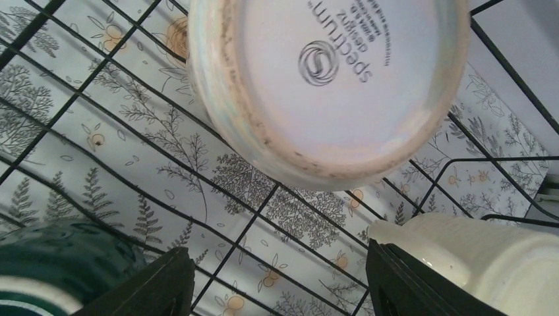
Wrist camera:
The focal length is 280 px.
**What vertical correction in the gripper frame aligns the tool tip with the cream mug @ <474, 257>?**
down: 4.9 cm

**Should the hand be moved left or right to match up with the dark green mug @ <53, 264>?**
left

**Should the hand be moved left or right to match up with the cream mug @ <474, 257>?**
right

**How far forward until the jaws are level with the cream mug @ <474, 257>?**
approximately 5.4 cm

